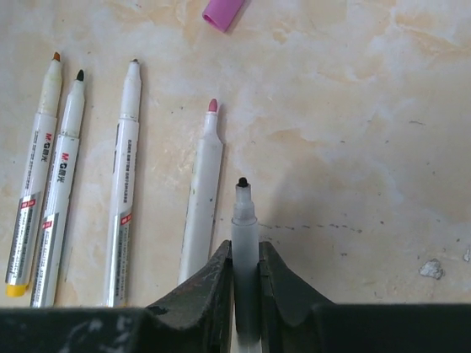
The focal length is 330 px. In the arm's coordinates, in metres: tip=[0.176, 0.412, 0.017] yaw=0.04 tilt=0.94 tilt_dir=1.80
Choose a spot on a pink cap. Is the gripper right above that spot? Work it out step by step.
Pink cap: at (219, 13)
Spot straight below the gripper: (250, 248)
Offset right in the image ≈ -0.012 m
Offset up in the image ≈ 0.107 m
Image right, in the arm's axes = (cos(yaw), sin(yaw)) = (cos(0.04), sin(0.04)) = (0.999, 0.040)
Image up, in the arm's axes = (-sin(yaw), cos(yaw)) = (-0.040, 0.999)
Move = offset right × image right + offset up × image up = -0.012 × (0.999, 0.040) + 0.107 × (-0.040, 0.999) = (-0.016, 0.106) m
New position = tip + move = (0.176, 0.412) + (-0.016, 0.106) = (0.160, 0.518) m
Length of the move = √((-0.016)² + 0.106²) = 0.107 m
Lined up (within 0.02 m)? 0.107 ≥ 0.02, so no
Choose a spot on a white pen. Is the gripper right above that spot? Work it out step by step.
White pen: at (52, 227)
Spot straight below the gripper: (250, 248)
Offset right in the image ≈ -0.104 m
Offset up in the image ≈ 0.009 m
Image right, in the arm's axes = (cos(yaw), sin(yaw)) = (cos(0.04), sin(0.04)) = (0.999, 0.040)
Image up, in the arm's axes = (-sin(yaw), cos(yaw)) = (-0.040, 0.999)
Move = offset right × image right + offset up × image up = -0.104 × (0.999, 0.040) + 0.009 × (-0.040, 0.999) = (-0.104, 0.005) m
New position = tip + move = (0.176, 0.412) + (-0.104, 0.005) = (0.072, 0.417) m
Length of the move = √((-0.104)² + 0.005²) = 0.104 m
Lined up (within 0.02 m)? 0.104 ≥ 0.02, so no
